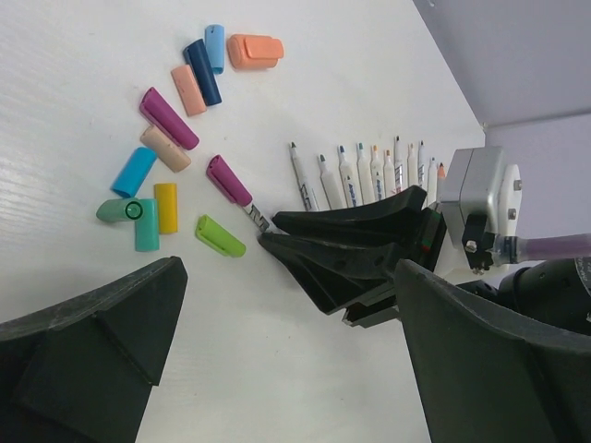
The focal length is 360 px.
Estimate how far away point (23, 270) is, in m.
0.168
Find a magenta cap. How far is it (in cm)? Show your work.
Position in the image: (154, 108)
Edges: (144, 95), (190, 149)
Span in the image = √((190 − 144)² + (149 − 95)²) = 71 px
Real span ≈ 4.0 cm
Distance = focal length × real span / span in the image = 360 × 4.0 / 71 = 20.3 cm
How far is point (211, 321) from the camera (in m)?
0.251
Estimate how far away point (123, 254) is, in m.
0.204
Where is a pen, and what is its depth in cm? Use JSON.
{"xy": [307, 191], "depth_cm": 32.9}
